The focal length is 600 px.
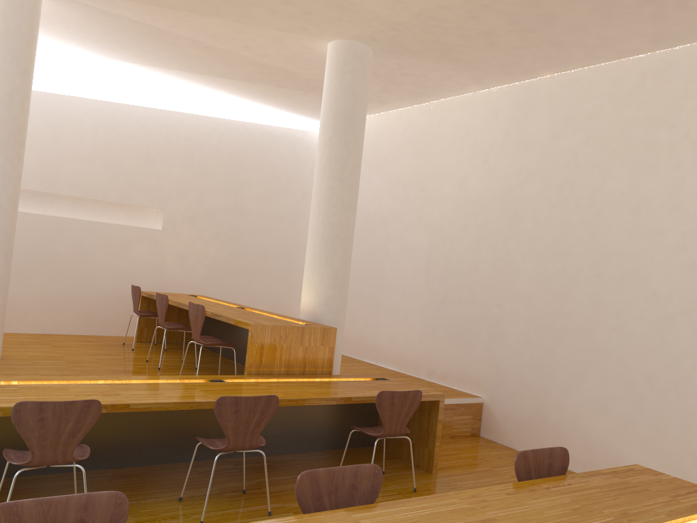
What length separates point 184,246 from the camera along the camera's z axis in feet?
26.0

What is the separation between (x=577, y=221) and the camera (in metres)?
5.21

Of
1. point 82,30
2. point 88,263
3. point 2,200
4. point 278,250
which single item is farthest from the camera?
point 278,250

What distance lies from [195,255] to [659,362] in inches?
223

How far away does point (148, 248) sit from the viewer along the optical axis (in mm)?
7672

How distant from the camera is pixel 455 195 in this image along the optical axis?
6511mm

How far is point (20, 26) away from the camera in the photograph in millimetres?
5149

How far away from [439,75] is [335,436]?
143 inches

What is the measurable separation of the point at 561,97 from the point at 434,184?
1762mm

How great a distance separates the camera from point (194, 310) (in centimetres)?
493

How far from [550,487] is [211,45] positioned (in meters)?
5.25

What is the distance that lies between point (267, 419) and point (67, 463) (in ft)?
3.42

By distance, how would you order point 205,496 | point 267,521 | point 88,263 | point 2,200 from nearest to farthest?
point 267,521
point 205,496
point 2,200
point 88,263

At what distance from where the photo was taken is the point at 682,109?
4.54 m

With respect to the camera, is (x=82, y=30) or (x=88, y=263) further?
(x=88, y=263)

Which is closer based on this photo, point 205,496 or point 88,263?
point 205,496

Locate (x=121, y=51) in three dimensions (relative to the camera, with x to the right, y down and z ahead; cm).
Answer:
(-248, -230, 660)

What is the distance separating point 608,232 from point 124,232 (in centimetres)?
554

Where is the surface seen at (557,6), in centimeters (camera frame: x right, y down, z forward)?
(149, -182, 430)

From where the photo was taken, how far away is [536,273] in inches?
217

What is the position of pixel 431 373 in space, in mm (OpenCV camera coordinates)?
(904, 1214, 6542)

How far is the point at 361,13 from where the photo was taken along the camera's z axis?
4.94 metres

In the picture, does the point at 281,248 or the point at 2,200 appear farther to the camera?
the point at 281,248
